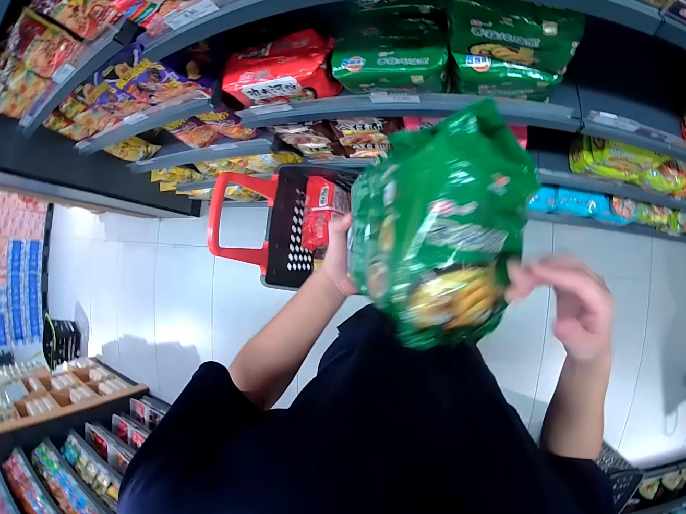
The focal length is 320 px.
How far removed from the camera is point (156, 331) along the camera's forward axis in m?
1.996

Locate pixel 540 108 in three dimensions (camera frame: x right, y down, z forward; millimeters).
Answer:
(379, -308, 501)

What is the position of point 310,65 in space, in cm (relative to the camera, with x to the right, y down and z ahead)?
(-7.9, -36.6, 53.9)

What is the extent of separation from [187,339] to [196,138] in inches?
57.26

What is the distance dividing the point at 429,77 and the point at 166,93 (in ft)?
1.875

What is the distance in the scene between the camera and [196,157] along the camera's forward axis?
104.2cm

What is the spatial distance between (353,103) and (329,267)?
417mm

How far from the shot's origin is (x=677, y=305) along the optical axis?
103.7 cm

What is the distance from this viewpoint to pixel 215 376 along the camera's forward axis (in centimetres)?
32.2

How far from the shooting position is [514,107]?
51.4cm

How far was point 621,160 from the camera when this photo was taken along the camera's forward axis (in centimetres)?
58.5

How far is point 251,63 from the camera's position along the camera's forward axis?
0.588 metres

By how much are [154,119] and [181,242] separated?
130.7 centimetres

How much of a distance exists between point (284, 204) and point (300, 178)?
119mm

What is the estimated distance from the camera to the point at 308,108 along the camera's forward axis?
686mm

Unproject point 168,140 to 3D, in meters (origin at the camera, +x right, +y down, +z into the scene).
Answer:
(-0.747, -0.477, 1.129)

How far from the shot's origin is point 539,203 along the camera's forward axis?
1091 mm
